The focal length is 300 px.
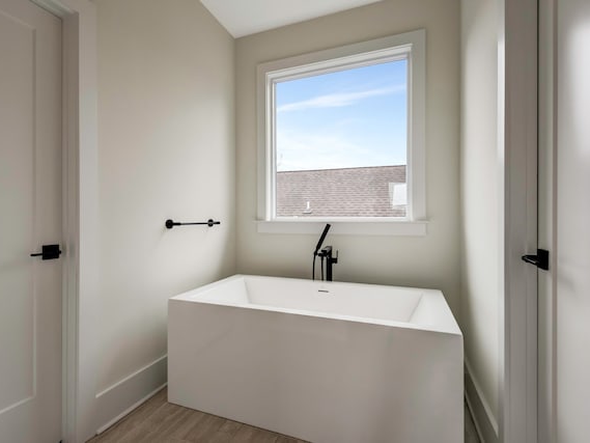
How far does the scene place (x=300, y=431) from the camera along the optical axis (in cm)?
148

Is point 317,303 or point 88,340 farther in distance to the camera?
point 317,303

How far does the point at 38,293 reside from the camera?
4.43 feet

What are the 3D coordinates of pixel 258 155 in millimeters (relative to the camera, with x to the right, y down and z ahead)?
(-329, -593, 2717)

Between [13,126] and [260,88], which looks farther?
[260,88]

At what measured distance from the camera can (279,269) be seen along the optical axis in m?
2.63

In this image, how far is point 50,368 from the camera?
1.39 m

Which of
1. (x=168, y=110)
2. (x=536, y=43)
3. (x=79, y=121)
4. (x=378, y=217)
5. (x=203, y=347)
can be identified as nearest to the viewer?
(x=536, y=43)

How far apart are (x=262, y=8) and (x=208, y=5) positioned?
417mm

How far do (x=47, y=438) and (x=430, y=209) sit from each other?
2.55m

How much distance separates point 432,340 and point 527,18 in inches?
50.0

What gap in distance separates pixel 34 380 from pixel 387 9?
312cm

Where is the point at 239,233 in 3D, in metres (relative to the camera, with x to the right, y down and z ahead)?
(-0.52, 0.12, 2.78)

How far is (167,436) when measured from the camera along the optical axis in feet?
4.90

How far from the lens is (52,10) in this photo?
4.50 ft

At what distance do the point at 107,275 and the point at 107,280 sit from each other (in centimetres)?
3

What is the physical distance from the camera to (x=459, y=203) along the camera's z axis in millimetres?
2167

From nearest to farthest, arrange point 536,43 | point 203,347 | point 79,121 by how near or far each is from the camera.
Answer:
point 536,43 → point 79,121 → point 203,347

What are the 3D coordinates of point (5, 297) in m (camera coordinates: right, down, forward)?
(-1.21, 0.32, 1.24)

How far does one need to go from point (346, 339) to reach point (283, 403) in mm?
471

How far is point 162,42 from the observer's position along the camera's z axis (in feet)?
6.38

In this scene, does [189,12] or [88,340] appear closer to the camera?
[88,340]

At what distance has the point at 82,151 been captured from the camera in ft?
4.66
